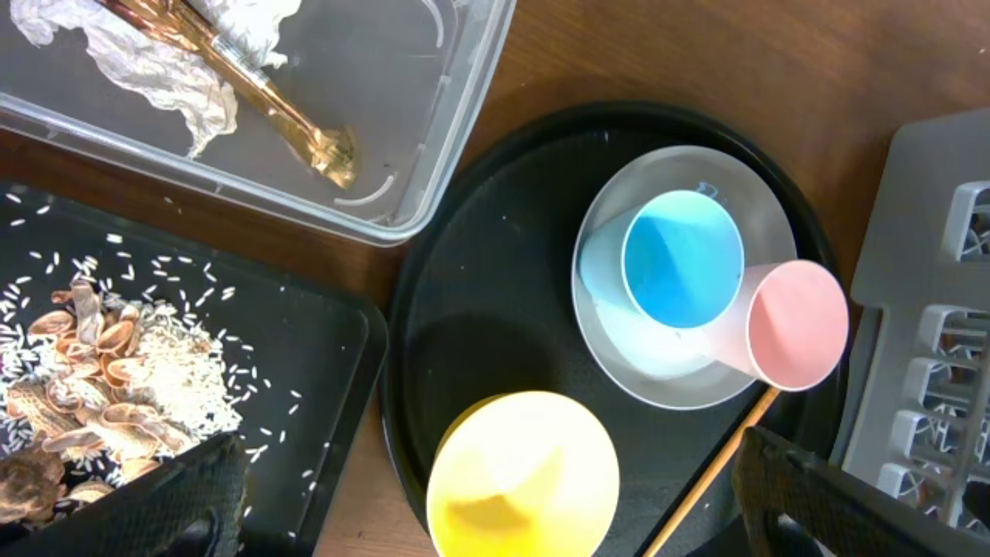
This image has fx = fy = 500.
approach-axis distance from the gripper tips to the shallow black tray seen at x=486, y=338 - 21.7 centimeters
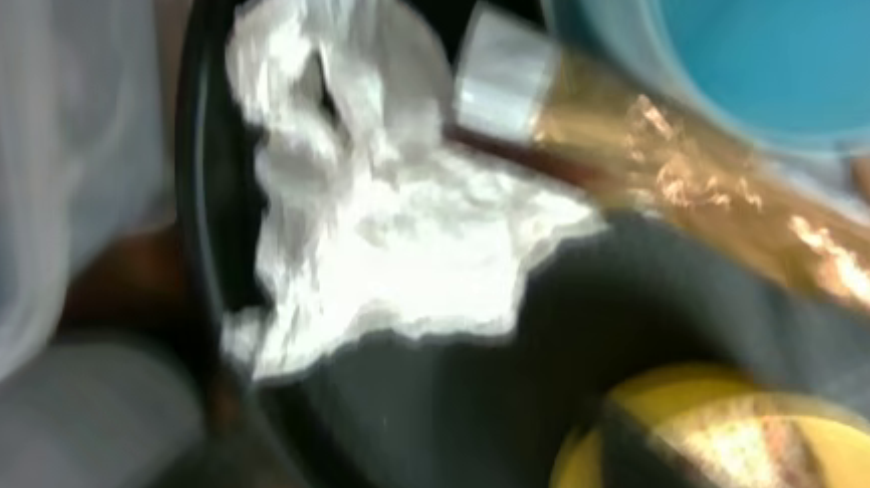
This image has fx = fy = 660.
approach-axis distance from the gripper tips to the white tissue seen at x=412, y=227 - 9.6 centimeters
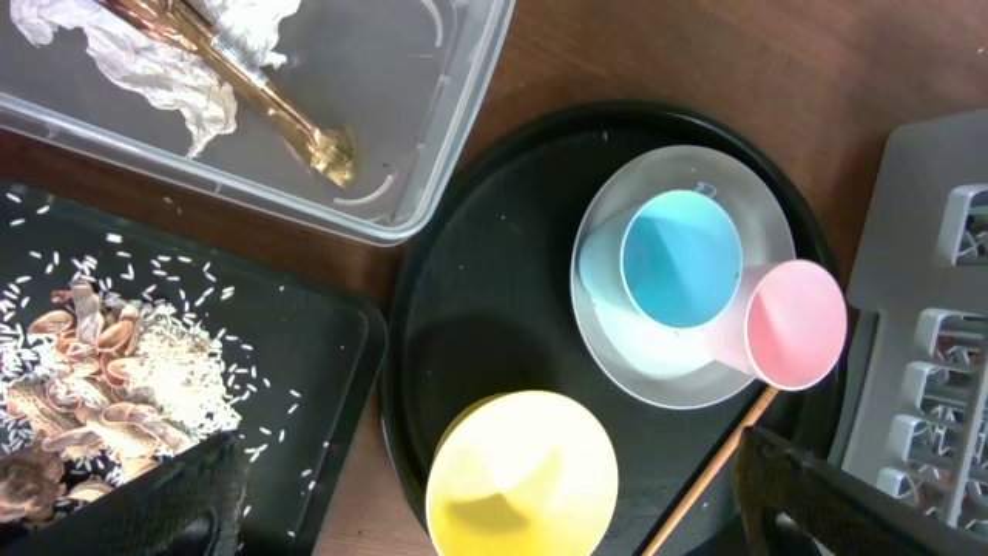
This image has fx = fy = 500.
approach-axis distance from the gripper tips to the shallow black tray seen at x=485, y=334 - 21.8 centimeters
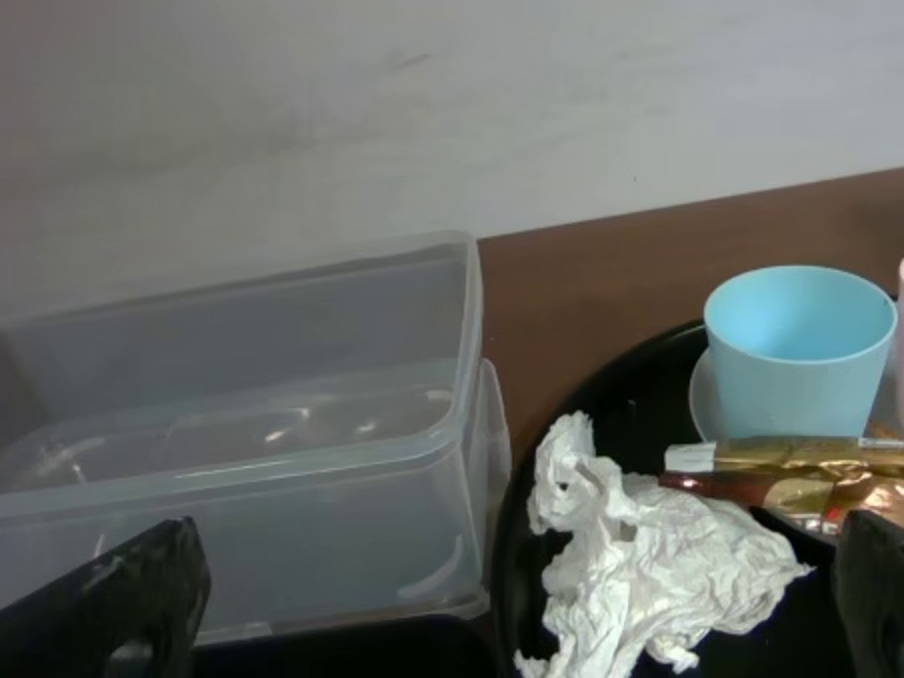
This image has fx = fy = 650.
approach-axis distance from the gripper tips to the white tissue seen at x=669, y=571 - 11.7 centimeters
